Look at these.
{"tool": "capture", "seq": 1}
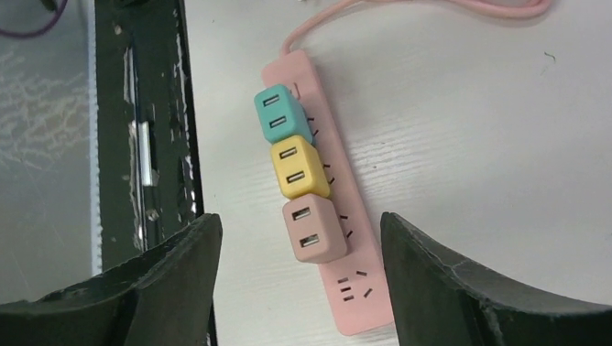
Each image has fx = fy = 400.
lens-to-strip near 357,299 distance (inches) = 10.7
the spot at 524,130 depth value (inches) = 11.3
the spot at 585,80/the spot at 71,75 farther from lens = spot at 71,75
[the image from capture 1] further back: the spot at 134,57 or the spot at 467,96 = spot at 134,57
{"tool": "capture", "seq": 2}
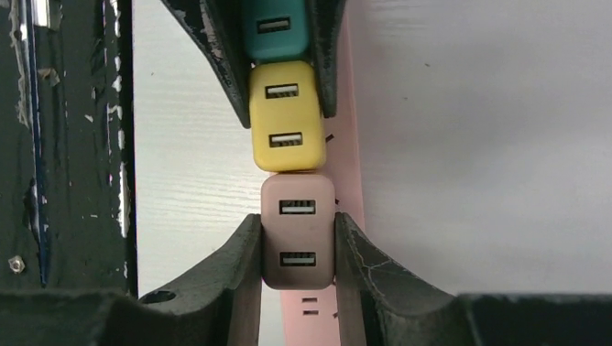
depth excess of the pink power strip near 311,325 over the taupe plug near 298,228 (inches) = 2.1
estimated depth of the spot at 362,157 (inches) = 8.7
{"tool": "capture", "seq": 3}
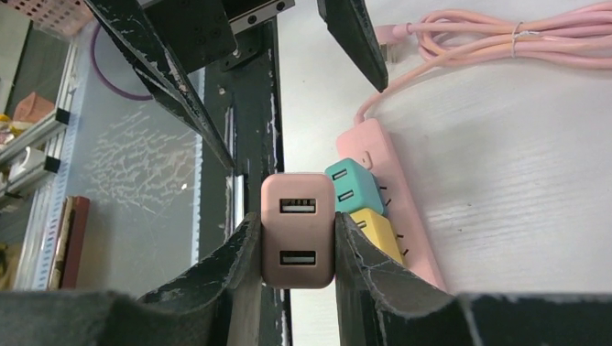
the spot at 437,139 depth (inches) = 13.2
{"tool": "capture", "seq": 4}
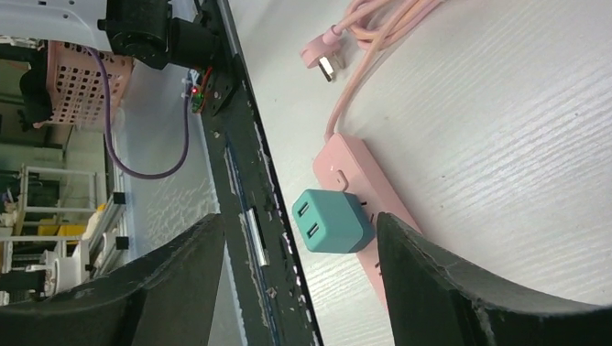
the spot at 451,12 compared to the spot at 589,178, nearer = spot at 589,178
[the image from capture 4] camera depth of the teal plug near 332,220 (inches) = 10.3
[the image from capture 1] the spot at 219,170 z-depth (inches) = 14.5
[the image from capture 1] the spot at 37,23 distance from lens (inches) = 20.5
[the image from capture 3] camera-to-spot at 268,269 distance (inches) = 5.4
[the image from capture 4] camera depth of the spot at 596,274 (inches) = 7.9
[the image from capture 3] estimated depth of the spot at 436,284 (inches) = 10.7
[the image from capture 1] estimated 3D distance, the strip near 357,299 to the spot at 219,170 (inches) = 6.9
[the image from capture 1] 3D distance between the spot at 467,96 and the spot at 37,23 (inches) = 21.5
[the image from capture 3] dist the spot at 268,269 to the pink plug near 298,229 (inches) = 0.7
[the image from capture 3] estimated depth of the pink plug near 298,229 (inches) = 5.3
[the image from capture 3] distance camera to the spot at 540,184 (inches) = 11.0
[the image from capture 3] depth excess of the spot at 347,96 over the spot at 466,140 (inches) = 3.4
